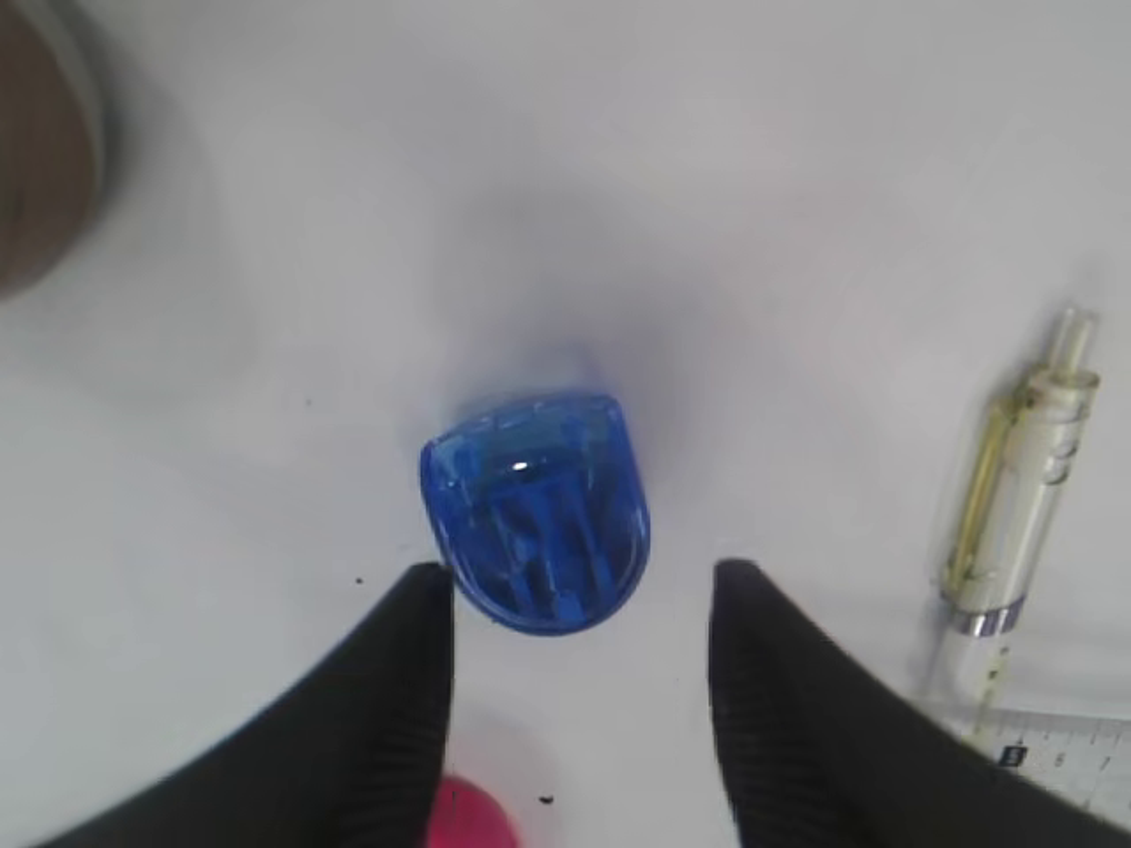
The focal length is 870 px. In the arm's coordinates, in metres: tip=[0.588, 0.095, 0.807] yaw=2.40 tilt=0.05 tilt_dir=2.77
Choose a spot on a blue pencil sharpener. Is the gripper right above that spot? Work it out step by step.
Blue pencil sharpener: at (534, 509)
Spot straight below the gripper: (573, 527)
Gap right in the picture ≈ -0.006 m
Gap up in the picture ≈ 0.004 m
Picture right, in the arm's axes = (cos(yaw), sin(yaw)) = (cos(2.40), sin(2.40)) = (-0.737, 0.675)
Picture up, in the arm's axes = (-sin(yaw), cos(yaw)) = (-0.675, -0.737)
Move = gap right × picture right + gap up × picture up = -0.006 × (-0.737, 0.675) + 0.004 × (-0.675, -0.737) = (0.002, -0.007) m
Goal = tip + move = (0.588, 0.095) + (0.002, -0.007) = (0.590, 0.088) m
Distance to move = √(0.002² + (-0.007)²) = 0.007 m
Lined up (within 0.02 m)? 0.007 < 0.02, so yes
